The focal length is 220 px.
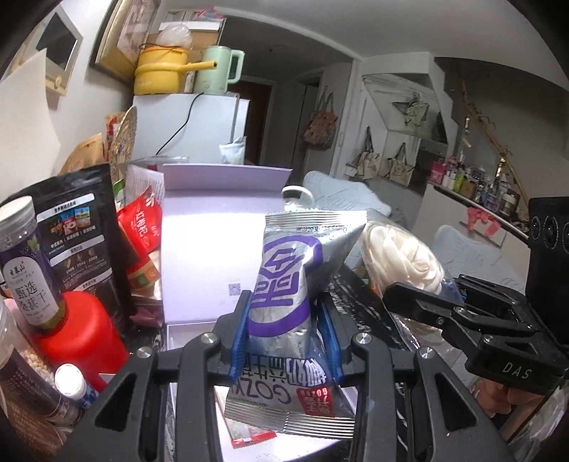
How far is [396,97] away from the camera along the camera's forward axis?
5.816 ft

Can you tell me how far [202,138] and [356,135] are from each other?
1571mm

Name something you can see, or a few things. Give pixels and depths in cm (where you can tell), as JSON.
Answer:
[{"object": "purple-labelled jar", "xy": [28, 269]}, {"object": "open pale lilac box", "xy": [210, 248], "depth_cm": 33.1}, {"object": "red bottle", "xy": [82, 337]}, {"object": "red pouch", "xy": [142, 227], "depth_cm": 36.4}, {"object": "black pouch", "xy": [82, 231]}]

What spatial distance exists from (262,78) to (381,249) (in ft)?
13.329

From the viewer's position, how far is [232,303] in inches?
12.35

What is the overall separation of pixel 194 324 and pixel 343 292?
35.4 cm

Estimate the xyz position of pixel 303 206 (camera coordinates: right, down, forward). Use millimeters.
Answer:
(47, -80, 519)

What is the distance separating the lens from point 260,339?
8.4cm

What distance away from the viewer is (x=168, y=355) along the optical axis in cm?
6.9

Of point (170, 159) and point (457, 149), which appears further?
point (457, 149)

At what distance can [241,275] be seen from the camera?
33.4 centimetres

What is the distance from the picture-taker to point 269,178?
1.262ft

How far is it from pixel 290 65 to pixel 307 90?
1.715 feet

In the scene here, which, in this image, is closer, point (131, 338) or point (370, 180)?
point (131, 338)

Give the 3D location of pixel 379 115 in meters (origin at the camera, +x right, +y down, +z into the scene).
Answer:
(1.000, -1.294, 1.840)

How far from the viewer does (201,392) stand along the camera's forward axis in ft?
0.166

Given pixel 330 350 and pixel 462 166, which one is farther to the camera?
pixel 462 166

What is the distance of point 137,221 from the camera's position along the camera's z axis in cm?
37.0
